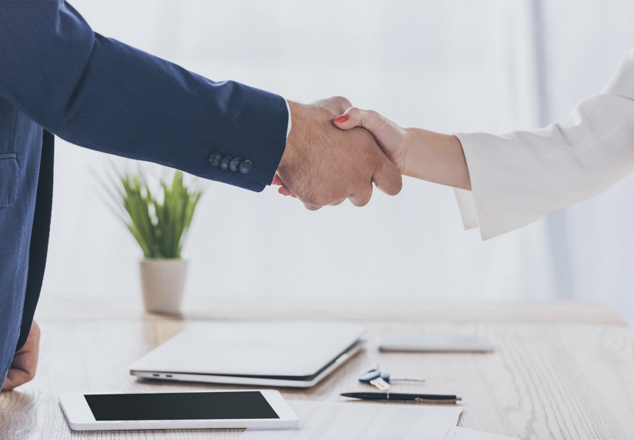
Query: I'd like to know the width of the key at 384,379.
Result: 2 centimeters
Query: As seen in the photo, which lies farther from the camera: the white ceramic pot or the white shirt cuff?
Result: the white ceramic pot
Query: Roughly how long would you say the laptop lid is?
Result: 29 centimeters
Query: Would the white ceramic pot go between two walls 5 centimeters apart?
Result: no
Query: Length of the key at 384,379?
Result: 8 centimeters
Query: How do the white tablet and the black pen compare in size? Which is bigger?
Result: the white tablet
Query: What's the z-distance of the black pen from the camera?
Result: 118 centimeters
